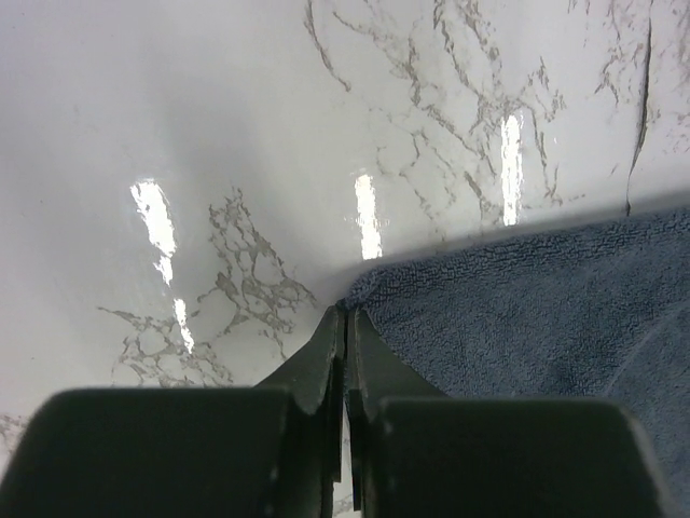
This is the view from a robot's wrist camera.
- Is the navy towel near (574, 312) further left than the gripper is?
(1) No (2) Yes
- (1) No
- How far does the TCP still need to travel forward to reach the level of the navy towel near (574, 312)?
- 1.0 cm.
